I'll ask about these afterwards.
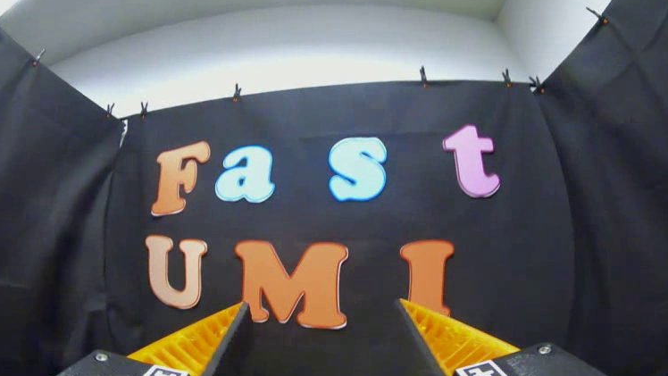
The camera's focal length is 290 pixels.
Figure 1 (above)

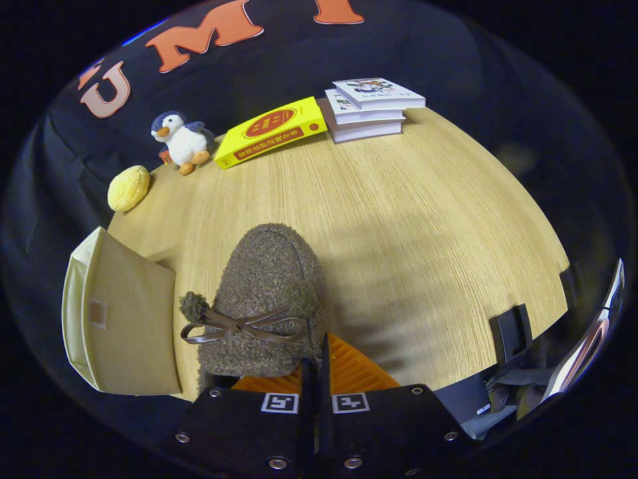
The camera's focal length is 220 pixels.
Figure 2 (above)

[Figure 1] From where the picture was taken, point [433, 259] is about 77cm away.
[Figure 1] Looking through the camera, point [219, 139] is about 111cm away.
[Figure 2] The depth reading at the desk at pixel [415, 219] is 28cm.
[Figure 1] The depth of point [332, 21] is 165cm.
